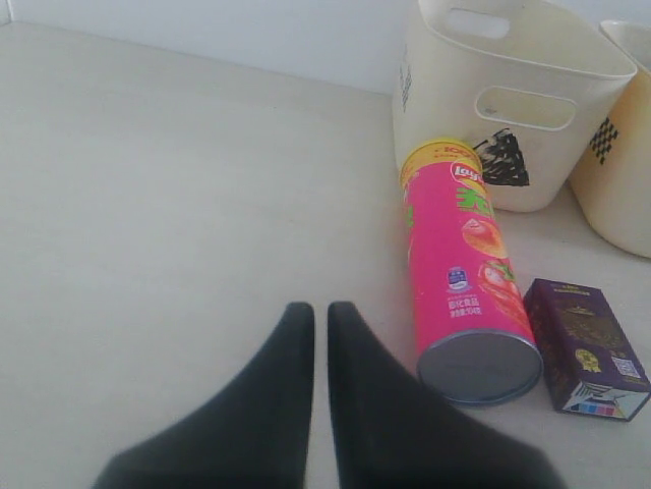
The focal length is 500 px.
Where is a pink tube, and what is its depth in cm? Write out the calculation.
Pixel: (464, 264)
Opposite edges: (411, 288), (507, 258)
Apparent size = √((507 − 411)² + (288 − 258)²) = 101 px
Actual size ≈ 6.3 cm
Distance = focal length × actual size / apparent size = 500 × 6.3 / 101 = 31.2 cm
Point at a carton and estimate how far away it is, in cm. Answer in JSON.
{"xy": [589, 347], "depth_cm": 30.2}
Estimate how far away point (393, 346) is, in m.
0.331
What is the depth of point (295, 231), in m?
0.407
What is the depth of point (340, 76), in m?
0.652
